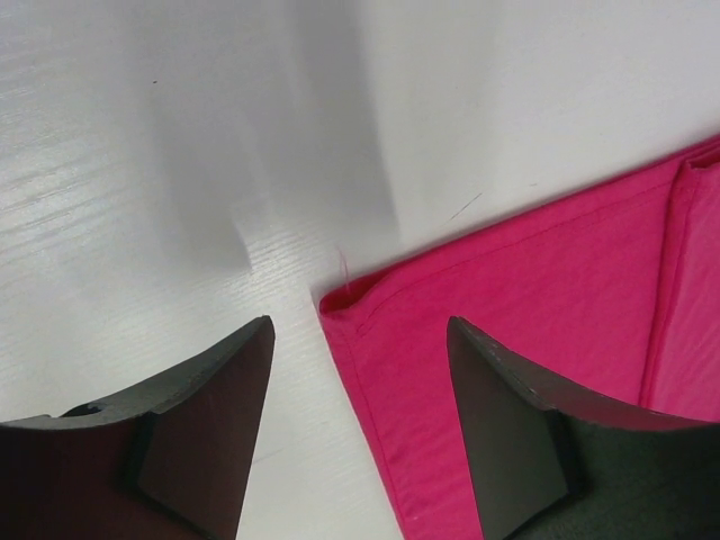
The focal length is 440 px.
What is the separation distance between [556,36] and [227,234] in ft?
0.47

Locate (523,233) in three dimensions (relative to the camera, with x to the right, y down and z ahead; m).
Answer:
(0.075, -0.020, 0.206)

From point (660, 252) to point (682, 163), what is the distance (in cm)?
5.3

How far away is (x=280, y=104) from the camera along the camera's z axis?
0.14 m

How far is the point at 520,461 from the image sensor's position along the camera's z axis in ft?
0.27

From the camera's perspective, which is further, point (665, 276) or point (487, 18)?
point (665, 276)

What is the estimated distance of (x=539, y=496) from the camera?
0.242 feet

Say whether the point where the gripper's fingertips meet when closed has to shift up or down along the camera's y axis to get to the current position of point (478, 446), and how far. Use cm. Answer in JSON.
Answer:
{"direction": "down", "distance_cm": 2.6}

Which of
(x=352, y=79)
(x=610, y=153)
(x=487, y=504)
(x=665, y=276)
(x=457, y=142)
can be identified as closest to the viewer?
(x=487, y=504)

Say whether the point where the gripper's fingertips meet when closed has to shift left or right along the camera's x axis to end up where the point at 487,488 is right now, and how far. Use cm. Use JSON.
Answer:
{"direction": "right", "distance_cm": 3.2}

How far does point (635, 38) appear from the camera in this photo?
177mm

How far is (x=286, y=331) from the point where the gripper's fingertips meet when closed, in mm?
48

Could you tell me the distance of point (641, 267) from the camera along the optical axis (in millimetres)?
249

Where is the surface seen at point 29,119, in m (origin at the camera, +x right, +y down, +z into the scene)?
(-0.093, -0.044, 0.122)

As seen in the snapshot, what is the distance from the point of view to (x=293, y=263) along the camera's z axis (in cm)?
17.2

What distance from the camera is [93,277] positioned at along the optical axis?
0.487 feet

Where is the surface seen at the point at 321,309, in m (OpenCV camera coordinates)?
(-0.017, 0.014, 0.184)

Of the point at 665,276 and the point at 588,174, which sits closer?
the point at 588,174

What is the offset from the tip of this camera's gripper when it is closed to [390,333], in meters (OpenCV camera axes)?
(0.015, 0.009, 0.058)

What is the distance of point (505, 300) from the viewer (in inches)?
8.88

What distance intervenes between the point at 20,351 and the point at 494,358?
0.16 m

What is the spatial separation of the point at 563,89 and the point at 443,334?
0.12 meters

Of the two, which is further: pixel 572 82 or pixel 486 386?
pixel 572 82

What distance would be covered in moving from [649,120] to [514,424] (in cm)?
18.3

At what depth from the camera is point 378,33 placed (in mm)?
143

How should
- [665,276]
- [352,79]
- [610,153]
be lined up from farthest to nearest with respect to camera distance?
[665,276] → [610,153] → [352,79]

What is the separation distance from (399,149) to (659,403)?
0.30 metres
